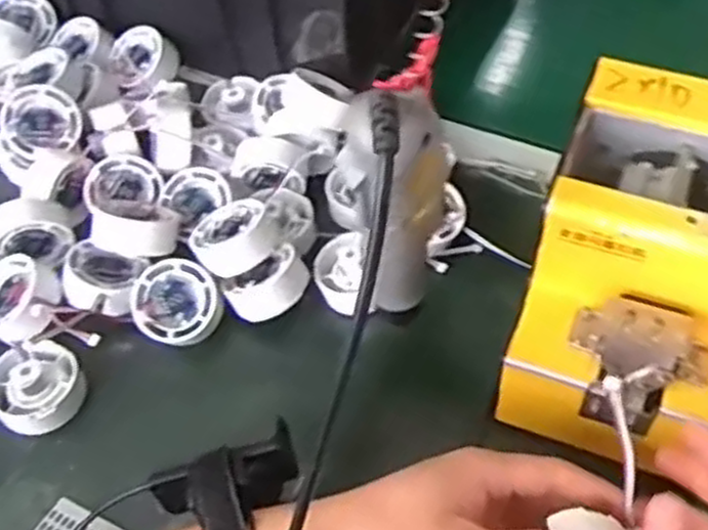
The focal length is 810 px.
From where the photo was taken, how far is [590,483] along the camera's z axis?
379 millimetres

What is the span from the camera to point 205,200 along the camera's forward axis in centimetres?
57.8

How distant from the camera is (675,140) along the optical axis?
450 mm

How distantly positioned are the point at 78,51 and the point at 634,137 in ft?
1.538

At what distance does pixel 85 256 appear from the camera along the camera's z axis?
1.810 ft

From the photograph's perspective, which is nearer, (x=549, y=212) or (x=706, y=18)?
(x=549, y=212)

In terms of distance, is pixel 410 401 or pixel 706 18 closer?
pixel 410 401

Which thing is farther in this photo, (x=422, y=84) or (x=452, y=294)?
(x=452, y=294)

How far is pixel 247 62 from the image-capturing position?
656 millimetres

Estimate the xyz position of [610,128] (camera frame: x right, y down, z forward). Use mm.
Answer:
(148, -79, 461)

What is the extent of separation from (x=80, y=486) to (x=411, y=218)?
0.941 ft

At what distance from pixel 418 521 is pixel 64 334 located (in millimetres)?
261

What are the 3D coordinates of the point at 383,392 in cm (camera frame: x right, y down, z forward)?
(2.0, 8.4, 53.5)

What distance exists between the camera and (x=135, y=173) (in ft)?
1.959

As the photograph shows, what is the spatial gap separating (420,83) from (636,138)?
0.708ft

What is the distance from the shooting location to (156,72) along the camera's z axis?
0.677 m

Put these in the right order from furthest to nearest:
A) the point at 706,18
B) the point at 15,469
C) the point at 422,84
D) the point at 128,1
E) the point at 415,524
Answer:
1. the point at 706,18
2. the point at 128,1
3. the point at 15,469
4. the point at 415,524
5. the point at 422,84

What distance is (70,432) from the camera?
0.517 meters

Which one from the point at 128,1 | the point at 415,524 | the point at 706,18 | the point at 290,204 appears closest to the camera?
the point at 415,524

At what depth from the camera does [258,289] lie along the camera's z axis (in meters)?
0.532

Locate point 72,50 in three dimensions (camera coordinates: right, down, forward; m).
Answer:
(-0.236, -0.180, 0.689)

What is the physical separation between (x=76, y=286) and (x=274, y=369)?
0.466 feet

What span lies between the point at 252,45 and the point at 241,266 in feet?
0.678
